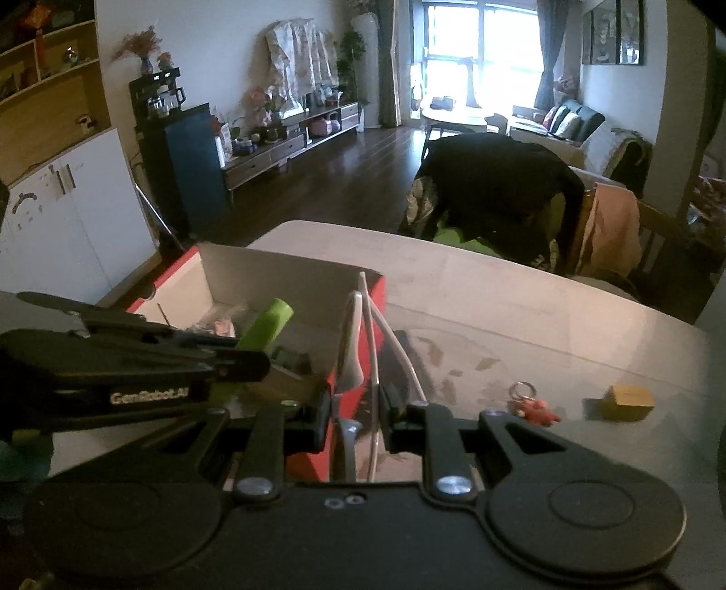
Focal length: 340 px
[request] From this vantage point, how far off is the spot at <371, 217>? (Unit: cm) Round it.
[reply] 232 centimetres
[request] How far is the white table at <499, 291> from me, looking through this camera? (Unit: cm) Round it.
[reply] 49 centimetres
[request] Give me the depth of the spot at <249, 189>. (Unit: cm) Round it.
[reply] 281 centimetres
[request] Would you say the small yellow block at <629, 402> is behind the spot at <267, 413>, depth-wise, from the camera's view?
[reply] yes
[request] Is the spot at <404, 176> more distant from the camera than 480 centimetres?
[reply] no
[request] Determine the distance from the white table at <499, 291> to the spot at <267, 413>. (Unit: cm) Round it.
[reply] 48 centimetres
